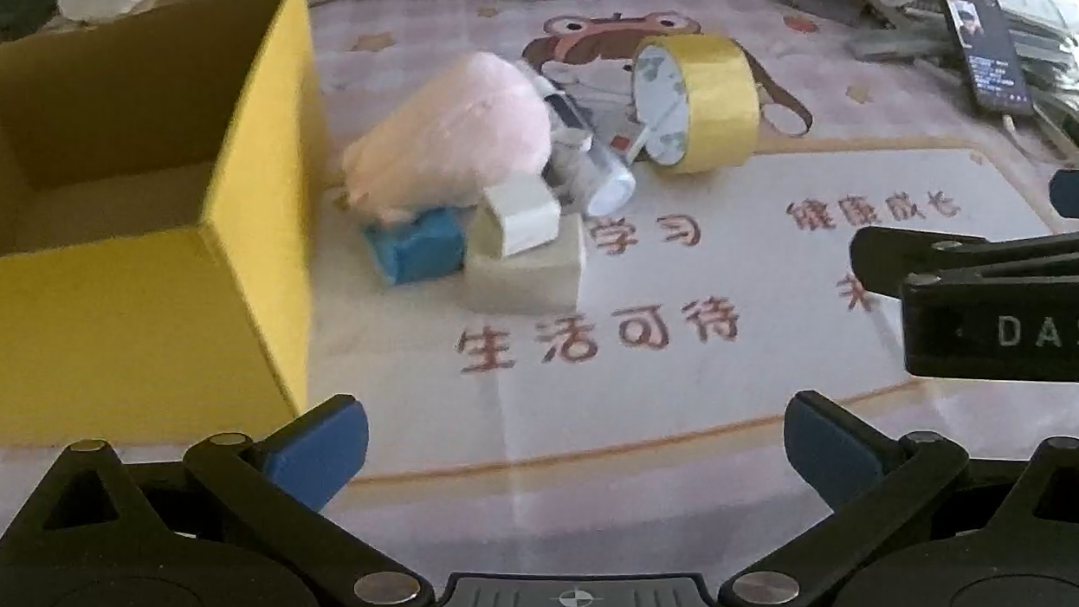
### Reading the objects left to right like words in a sentence, does the yellow tape roll come after or before the pink plush?
After

### If you swept your eyes up from the bottom edge of the picture, which of the pink plush or the beige block located at x=524, y=269 would you come to first?
The beige block

### From the camera's view, can you rule out the yellow tape roll being to the left of the small white block located at x=520, y=213?
Yes

